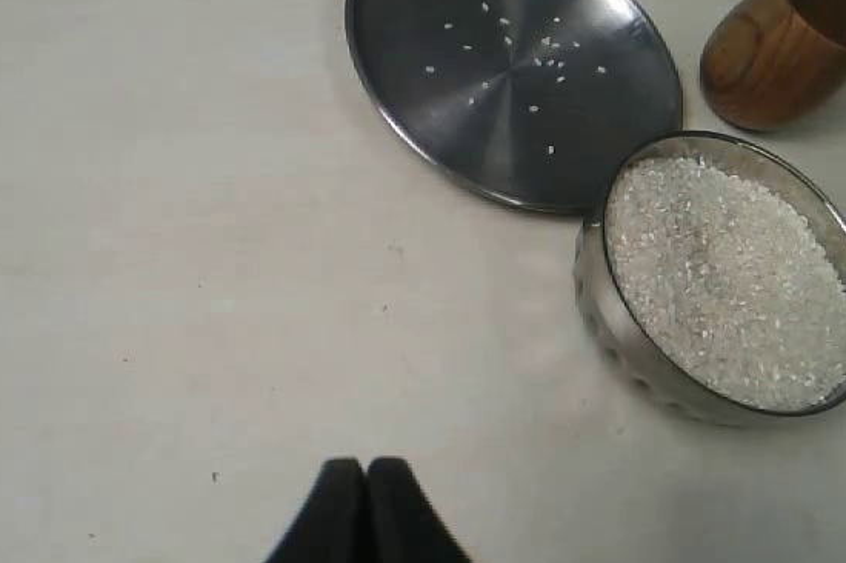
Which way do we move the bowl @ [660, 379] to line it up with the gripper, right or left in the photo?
left
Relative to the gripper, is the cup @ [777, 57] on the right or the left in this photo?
right
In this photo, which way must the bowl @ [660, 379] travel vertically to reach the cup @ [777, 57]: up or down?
up
